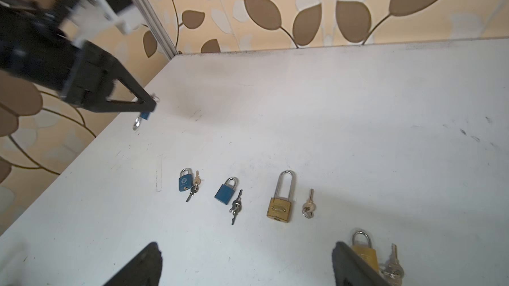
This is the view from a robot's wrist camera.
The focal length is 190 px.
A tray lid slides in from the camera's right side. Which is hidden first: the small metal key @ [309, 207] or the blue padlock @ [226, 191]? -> The small metal key.
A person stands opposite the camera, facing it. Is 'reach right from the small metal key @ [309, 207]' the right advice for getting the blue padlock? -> Yes.
